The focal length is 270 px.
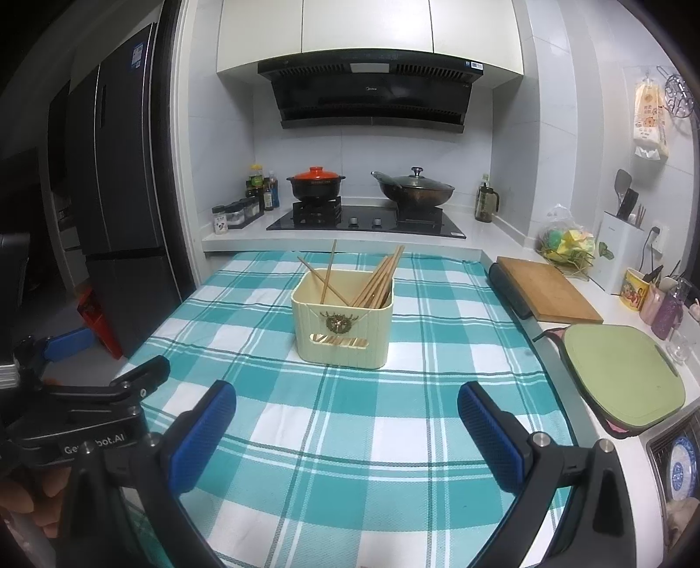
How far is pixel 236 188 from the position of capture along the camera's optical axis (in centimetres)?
112.6

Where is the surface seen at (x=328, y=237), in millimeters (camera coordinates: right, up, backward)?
(-57, 215, -878)

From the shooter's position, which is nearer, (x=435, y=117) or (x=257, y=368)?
(x=257, y=368)

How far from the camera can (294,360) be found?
47.3 centimetres

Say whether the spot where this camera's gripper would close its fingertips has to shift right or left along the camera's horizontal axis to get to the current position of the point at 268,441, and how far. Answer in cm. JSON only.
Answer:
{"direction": "left", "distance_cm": 10.8}

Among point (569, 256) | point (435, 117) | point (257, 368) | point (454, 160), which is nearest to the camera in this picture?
point (257, 368)

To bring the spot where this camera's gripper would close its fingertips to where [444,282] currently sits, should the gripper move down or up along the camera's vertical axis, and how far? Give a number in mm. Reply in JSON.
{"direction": "up", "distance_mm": 94}

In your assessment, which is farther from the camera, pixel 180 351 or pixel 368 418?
pixel 180 351

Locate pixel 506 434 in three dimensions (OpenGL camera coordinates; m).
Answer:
(0.057, -0.047, -0.075)

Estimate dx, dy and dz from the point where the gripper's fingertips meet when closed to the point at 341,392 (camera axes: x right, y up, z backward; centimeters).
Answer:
(-0.7, -10.6, -28.1)

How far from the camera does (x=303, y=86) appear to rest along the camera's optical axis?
2.900ft

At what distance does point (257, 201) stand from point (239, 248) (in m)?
0.37

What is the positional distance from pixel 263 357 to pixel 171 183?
0.75m

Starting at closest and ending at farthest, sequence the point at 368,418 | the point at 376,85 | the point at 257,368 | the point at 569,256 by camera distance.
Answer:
1. the point at 368,418
2. the point at 257,368
3. the point at 569,256
4. the point at 376,85

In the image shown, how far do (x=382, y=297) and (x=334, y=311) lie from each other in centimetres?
11.0

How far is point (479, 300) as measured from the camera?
0.64 m

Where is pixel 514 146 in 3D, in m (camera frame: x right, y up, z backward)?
(0.716, 0.660, -0.829)

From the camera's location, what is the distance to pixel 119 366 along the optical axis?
134.5cm

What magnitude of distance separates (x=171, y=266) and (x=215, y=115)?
0.66 metres

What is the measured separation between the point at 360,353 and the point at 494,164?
1.23 metres

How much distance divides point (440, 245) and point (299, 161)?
89.2cm

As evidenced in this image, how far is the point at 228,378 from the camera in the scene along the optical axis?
42.5 cm

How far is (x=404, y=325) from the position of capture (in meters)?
0.56

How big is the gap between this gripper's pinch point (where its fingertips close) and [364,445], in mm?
254

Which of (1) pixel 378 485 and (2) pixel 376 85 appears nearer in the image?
(1) pixel 378 485

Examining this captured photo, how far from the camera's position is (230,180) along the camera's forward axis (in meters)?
1.06

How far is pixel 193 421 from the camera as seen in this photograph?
8.1 cm
